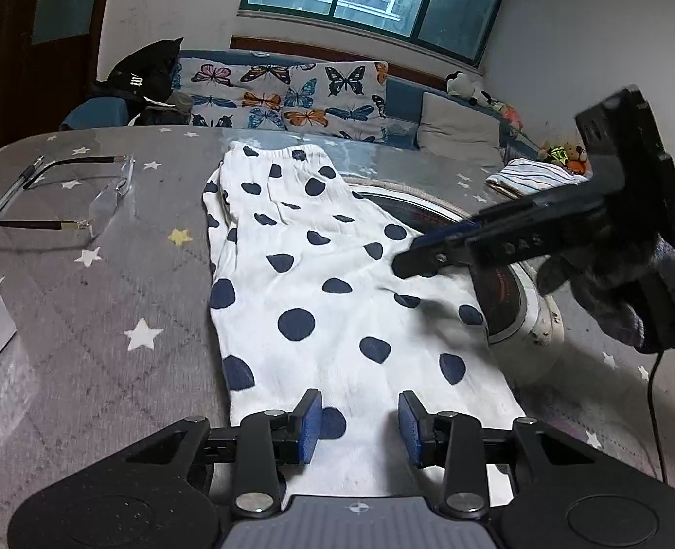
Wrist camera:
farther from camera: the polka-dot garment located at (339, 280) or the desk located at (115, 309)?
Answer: The polka-dot garment.
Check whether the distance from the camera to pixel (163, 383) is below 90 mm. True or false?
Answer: False.
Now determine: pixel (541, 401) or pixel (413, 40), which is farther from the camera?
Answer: Pixel (413, 40).
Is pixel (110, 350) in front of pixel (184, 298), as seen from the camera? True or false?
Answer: True.
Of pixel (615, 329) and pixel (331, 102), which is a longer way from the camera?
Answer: Pixel (331, 102).
